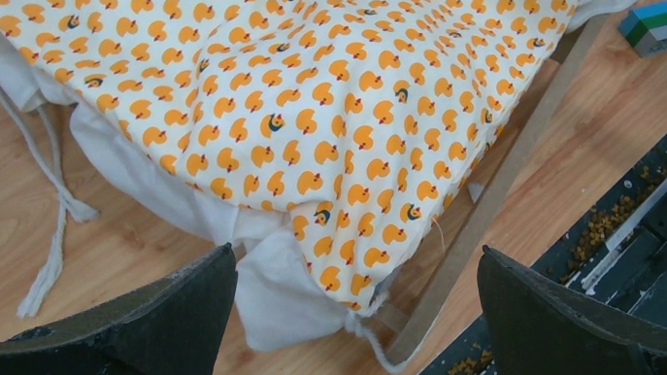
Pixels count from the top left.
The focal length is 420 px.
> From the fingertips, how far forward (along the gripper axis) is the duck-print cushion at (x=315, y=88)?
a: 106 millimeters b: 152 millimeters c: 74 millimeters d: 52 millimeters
b: 152 millimeters
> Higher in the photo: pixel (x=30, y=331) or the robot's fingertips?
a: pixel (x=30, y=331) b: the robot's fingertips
b: the robot's fingertips
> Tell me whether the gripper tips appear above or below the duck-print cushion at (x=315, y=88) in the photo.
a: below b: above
a: below
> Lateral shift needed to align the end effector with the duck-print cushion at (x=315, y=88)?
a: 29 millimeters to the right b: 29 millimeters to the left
b: 29 millimeters to the left
